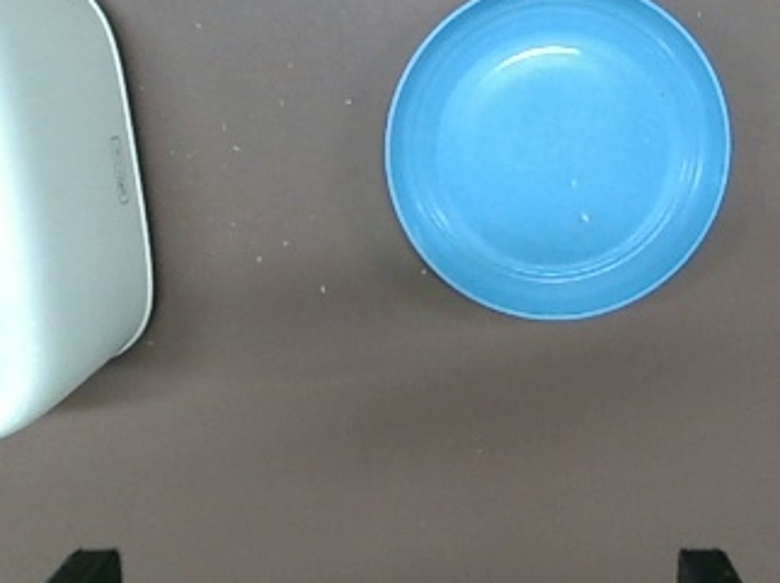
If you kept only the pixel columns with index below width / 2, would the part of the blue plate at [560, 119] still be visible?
No
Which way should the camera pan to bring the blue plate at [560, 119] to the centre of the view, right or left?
Right
